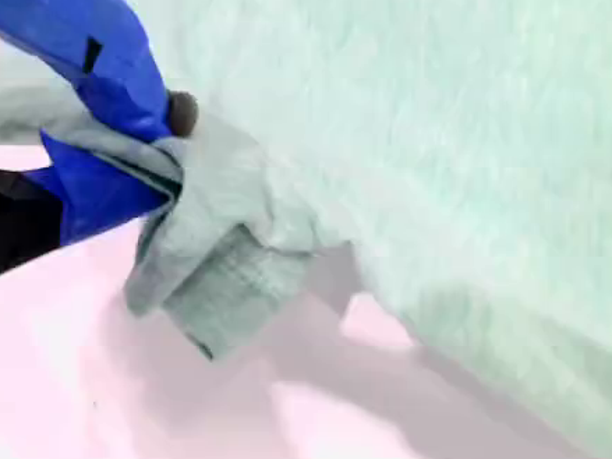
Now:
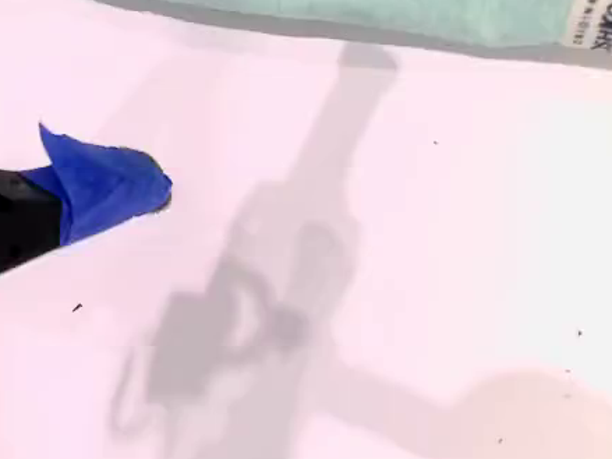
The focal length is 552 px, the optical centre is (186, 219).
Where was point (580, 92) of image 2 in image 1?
out of view
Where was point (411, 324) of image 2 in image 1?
out of view
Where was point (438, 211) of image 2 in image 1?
out of view
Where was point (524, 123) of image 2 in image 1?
out of view
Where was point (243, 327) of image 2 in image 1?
out of view
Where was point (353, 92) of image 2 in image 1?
out of view
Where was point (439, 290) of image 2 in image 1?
out of view
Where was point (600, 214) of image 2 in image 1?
out of view
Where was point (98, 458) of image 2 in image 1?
out of view
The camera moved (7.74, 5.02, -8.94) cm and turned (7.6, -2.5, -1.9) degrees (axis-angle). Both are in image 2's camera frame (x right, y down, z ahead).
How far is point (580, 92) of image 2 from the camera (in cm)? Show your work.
In image 1: out of view, so can't triangulate
Estimated depth ≈ 12.2 cm
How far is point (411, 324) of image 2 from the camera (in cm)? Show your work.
In image 1: out of view, so can't triangulate
Estimated depth ≈ 14.1 cm
